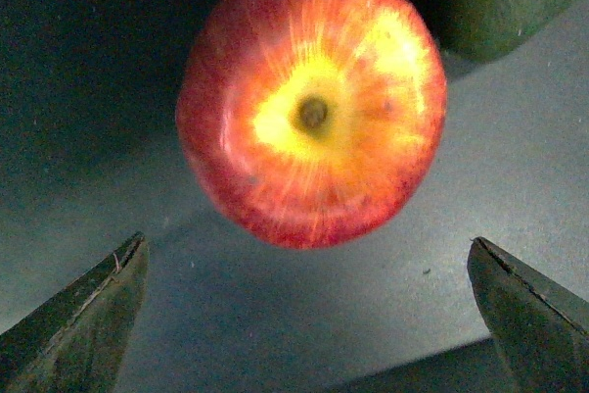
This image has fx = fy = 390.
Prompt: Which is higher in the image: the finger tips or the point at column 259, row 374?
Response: The finger tips

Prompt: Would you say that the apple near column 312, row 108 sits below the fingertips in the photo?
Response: No

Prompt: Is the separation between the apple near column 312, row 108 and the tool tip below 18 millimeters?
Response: No

